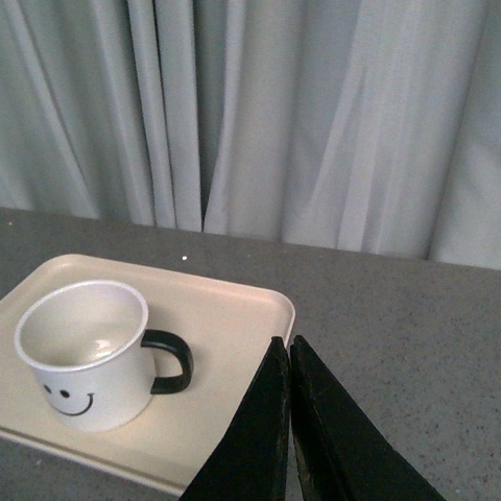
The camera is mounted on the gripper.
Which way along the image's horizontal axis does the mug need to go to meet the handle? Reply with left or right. Right.
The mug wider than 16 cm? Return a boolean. False
